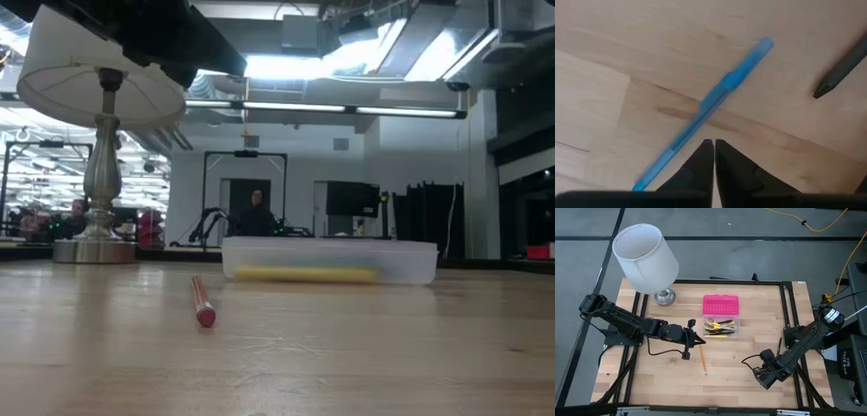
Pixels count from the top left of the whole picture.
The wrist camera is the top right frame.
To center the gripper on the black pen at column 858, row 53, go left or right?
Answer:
Hmm, right.
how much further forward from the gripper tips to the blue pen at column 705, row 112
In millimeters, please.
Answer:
Still 42 mm.
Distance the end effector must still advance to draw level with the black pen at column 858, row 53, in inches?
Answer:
1.6 in.
